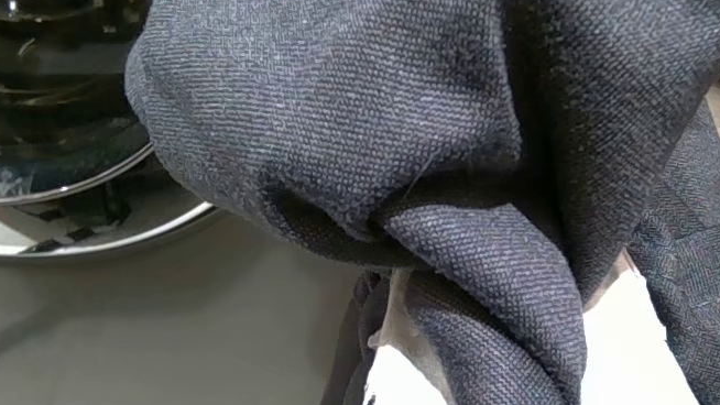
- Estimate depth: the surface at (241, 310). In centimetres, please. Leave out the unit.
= 62.0
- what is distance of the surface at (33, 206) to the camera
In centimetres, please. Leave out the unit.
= 54.3
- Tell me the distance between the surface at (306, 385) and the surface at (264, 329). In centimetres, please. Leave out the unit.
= 9.2
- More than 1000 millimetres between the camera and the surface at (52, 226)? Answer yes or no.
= No
